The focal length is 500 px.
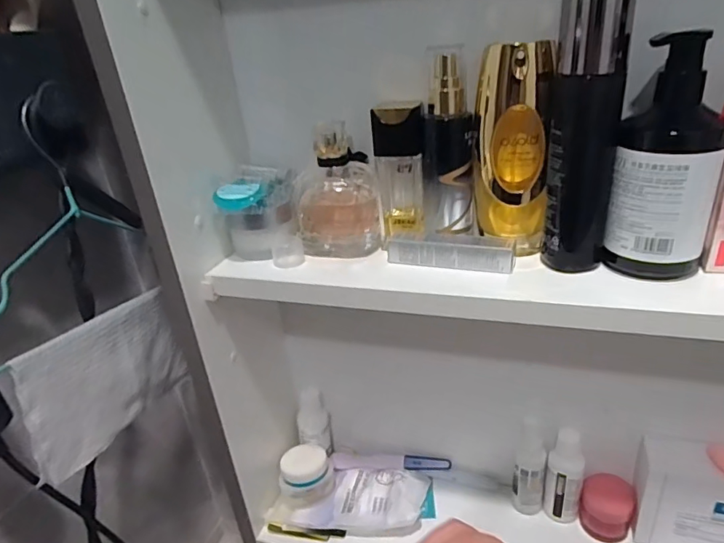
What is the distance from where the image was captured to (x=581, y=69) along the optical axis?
296 mm

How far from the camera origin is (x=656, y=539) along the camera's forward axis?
0.436m

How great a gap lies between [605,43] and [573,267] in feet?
0.471

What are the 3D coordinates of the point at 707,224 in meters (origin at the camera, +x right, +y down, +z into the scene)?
(0.223, -0.030, 0.310)

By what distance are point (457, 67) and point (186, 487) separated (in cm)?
64.1

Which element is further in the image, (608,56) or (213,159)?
(213,159)

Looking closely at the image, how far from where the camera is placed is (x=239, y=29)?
41.2 centimetres

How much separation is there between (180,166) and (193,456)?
0.484 m

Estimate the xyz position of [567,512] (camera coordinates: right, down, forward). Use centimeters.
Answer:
(20.7, 24.3, 48.2)

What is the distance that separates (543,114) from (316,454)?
1.295 ft

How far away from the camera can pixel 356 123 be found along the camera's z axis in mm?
411

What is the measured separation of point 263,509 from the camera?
51.3 cm

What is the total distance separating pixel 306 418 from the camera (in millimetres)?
540

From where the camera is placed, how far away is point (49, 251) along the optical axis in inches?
18.96

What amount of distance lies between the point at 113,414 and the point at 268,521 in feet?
0.645

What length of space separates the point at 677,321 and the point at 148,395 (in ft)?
1.503

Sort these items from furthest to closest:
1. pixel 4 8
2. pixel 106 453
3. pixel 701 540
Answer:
pixel 106 453, pixel 701 540, pixel 4 8

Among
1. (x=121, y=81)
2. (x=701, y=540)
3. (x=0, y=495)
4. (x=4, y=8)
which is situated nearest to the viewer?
(x=121, y=81)

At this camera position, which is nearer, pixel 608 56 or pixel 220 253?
pixel 608 56

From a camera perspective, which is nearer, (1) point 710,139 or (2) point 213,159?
(1) point 710,139

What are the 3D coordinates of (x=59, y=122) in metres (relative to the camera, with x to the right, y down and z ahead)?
(-0.238, -0.117, 0.408)

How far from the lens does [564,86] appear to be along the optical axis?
12.22 inches

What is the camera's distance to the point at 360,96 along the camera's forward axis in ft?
1.359
